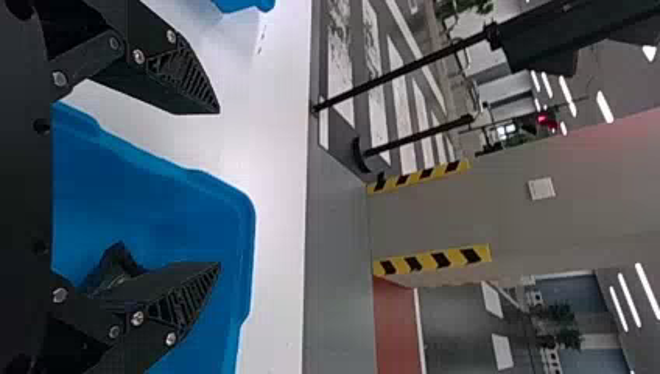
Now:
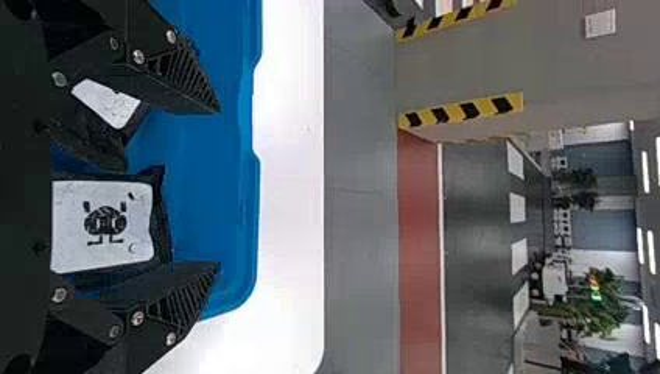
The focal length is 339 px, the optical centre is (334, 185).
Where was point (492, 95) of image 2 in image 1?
[460, 246]
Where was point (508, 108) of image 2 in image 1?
[477, 258]
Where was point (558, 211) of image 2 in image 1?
[544, 351]
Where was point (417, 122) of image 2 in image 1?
[392, 269]
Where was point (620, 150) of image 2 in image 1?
[588, 286]
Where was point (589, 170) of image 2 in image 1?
[565, 306]
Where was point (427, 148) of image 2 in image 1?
[403, 295]
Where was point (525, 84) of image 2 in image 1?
[492, 237]
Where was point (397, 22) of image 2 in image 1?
[368, 177]
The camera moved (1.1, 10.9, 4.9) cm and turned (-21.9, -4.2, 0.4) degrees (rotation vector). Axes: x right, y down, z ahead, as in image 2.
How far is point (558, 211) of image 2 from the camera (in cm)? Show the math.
Match in image 1: (544, 351)
Lens distortion: small
Without the rotation = (544, 351) rotated by (21.9, 4.2, -0.4) degrees = (557, 212)
Parallax in x = 557 − 558 = -1 px, too small to triangulate
Depth by eye ≈ 816.3 cm
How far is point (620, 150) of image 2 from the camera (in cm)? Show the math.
Match in image 1: (588, 286)
Lens distortion: small
Without the rotation = (588, 286) rotated by (21.9, 4.2, -0.4) degrees = (618, 154)
Parallax in y = 154 − 150 = 4 px, too small to triangulate
Depth by eye ≈ 757.2 cm
